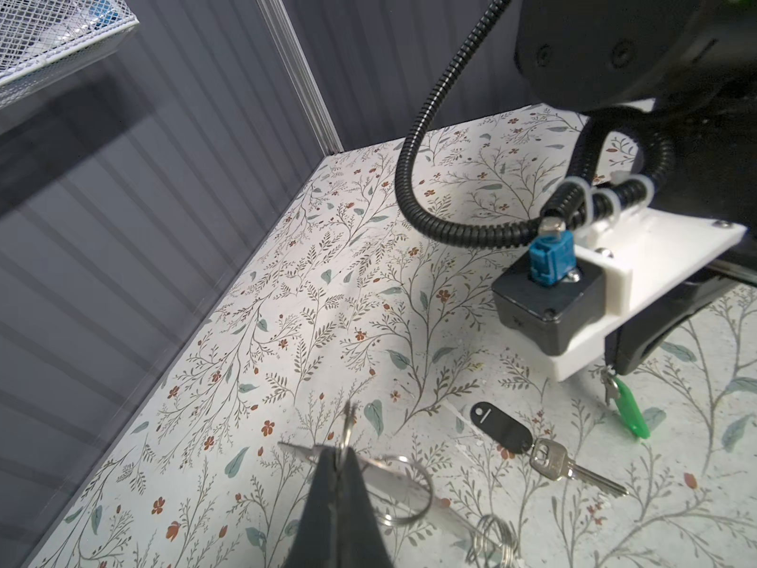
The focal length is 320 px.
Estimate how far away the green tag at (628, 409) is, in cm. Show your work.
Real size ≈ 3.9 cm
Edges: (618, 388), (642, 438)
Size in the image = √((642 - 618)² + (438 - 388)²) = 55 px
Distance from the camera = focal length · real size / size in the image = 320 · 3.9 / 55 = 22.7 cm
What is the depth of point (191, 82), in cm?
55.8
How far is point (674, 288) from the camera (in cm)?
14.9
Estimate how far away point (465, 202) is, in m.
0.462
